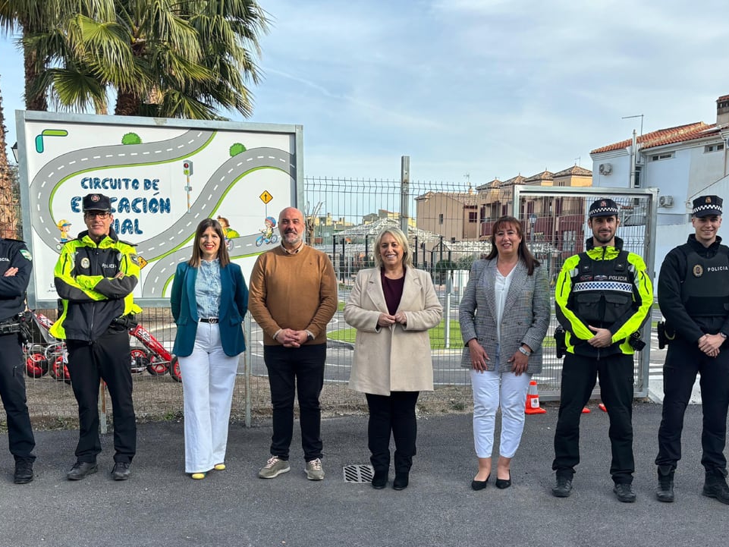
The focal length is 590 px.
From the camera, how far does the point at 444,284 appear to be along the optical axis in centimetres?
631

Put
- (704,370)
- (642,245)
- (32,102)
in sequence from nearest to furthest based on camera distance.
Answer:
(704,370)
(642,245)
(32,102)

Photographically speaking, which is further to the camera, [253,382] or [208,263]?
[253,382]

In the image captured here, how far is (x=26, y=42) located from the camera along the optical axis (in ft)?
30.9

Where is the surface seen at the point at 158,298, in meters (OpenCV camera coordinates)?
(-1.97, 0.24, 5.78)

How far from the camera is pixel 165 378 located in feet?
26.1

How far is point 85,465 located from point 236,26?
864 centimetres

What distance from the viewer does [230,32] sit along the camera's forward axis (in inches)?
413

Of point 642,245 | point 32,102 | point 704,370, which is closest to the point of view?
point 704,370

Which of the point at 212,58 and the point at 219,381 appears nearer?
the point at 219,381

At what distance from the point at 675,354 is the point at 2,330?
4.86m

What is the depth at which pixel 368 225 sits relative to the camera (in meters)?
6.02

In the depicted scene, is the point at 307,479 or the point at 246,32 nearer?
the point at 307,479

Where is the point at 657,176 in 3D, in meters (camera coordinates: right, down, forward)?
(17.88, -5.92, 35.19)

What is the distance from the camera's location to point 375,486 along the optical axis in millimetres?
4290

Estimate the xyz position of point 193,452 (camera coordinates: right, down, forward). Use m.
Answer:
(-1.30, 1.36, 4.56)

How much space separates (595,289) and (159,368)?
226 inches

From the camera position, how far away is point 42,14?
930 centimetres

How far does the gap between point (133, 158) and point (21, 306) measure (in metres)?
1.71

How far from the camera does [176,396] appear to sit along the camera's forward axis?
7.02 m

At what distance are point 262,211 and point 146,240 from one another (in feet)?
3.60

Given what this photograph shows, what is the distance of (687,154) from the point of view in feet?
108

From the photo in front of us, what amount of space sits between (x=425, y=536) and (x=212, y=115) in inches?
360
